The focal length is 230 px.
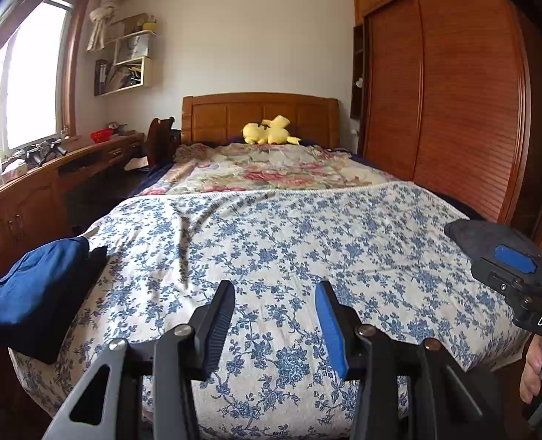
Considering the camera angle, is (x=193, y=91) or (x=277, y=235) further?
(x=193, y=91)

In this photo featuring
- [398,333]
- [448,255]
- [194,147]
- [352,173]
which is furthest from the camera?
[194,147]

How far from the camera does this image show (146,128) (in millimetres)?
1875

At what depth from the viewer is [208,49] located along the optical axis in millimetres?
1635

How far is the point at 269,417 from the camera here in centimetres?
20.4

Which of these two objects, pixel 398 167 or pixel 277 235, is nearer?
pixel 277 235

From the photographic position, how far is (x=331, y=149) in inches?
79.69

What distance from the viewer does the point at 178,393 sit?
0.049 m

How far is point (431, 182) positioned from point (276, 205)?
0.896 metres

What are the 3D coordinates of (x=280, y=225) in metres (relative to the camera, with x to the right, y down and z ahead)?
(0.030, 0.015, 0.705)

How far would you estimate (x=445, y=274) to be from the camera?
0.440m

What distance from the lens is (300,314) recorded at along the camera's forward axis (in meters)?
0.367

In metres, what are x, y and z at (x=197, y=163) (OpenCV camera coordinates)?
(-0.486, -0.375, 1.424)

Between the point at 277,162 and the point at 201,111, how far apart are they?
925 millimetres

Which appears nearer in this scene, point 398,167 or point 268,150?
point 398,167

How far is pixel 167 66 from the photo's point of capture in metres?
1.642

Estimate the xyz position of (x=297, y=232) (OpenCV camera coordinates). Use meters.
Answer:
(0.077, 0.037, 0.660)

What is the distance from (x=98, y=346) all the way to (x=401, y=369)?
1.352 ft

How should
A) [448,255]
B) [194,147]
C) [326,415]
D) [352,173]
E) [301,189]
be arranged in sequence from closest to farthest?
1. [326,415]
2. [448,255]
3. [301,189]
4. [352,173]
5. [194,147]

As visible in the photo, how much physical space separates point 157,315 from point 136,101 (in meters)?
2.235

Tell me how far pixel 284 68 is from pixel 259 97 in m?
0.388

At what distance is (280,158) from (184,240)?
1.178 meters

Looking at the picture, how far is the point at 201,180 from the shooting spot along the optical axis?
111.0cm
